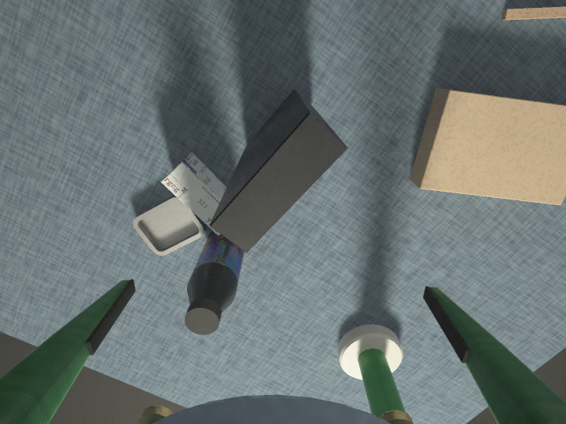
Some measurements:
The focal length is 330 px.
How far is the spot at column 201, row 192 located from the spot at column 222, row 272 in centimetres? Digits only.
8.6

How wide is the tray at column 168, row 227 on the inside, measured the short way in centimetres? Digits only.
4.7

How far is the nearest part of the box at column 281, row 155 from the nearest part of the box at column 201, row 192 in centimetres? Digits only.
5.1

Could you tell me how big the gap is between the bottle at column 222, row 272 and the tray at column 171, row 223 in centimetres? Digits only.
0.7

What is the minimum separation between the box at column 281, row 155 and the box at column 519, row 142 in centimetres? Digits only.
12.5

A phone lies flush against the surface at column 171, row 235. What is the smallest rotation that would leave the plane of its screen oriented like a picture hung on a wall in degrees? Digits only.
90

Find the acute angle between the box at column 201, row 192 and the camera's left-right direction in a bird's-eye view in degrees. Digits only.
49

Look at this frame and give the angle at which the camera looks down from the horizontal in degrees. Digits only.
67

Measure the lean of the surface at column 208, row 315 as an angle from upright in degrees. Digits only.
89

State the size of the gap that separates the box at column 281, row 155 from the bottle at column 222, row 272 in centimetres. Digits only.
9.3

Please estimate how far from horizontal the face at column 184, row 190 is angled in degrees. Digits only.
0

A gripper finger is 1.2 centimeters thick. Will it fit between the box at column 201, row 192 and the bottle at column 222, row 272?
No.

